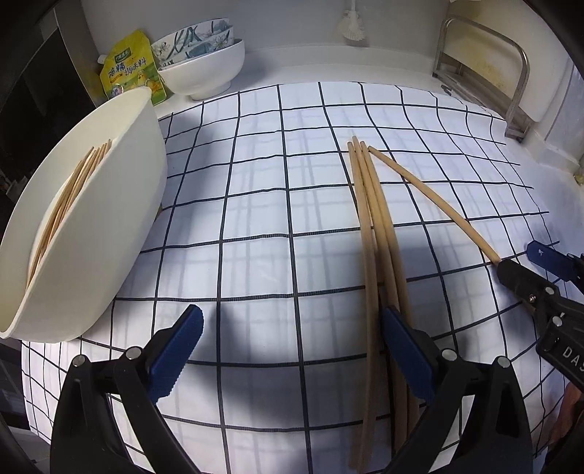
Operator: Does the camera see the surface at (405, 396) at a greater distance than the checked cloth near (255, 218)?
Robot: no
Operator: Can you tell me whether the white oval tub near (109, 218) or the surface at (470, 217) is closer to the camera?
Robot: the white oval tub near (109, 218)
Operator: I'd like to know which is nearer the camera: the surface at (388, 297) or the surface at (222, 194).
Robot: the surface at (388, 297)
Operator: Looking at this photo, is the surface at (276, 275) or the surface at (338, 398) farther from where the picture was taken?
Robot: the surface at (276, 275)
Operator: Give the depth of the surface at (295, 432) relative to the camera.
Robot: roughly 8.7 cm
